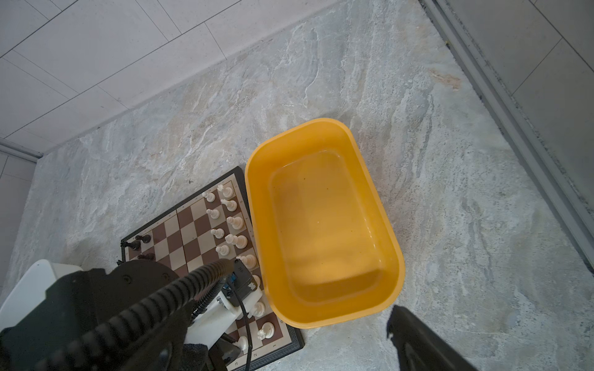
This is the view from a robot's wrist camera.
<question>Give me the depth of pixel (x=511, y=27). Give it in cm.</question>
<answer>Relative to the camera, pixel (x=511, y=27) sits at a depth of 31.5 cm.</answer>
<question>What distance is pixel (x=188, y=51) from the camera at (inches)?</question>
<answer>Pixel (x=188, y=51) has a depth from the camera of 20.2 in.</answer>
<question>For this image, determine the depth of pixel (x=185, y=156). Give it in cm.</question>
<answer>In this image, the depth of pixel (x=185, y=156) is roughly 46.5 cm.</answer>
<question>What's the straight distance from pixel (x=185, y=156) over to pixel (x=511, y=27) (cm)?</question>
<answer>Taking depth into account, pixel (x=185, y=156) and pixel (x=511, y=27) are 60.2 cm apart.</answer>
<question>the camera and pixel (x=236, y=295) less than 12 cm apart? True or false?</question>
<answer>False</answer>
